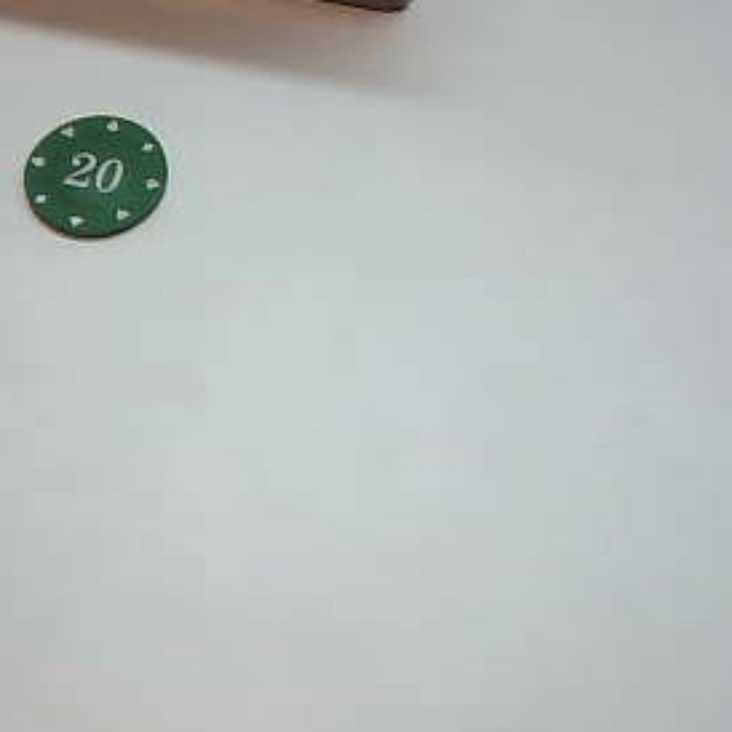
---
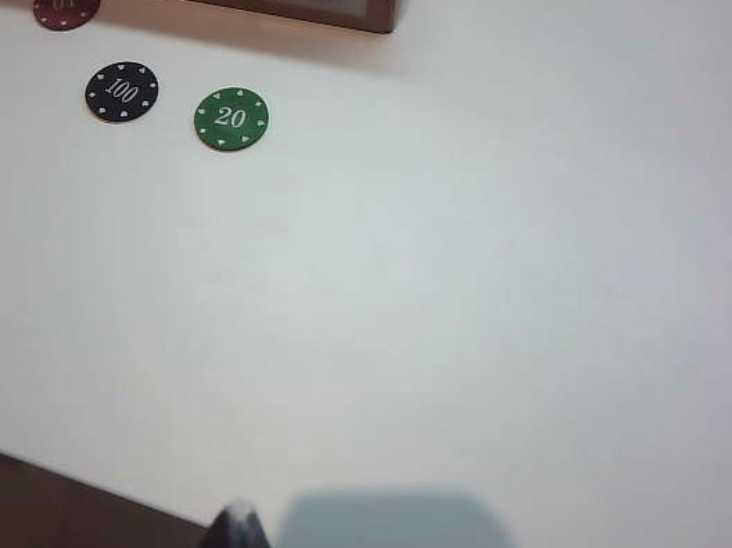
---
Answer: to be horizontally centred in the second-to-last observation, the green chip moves right.
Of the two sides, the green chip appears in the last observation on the left.
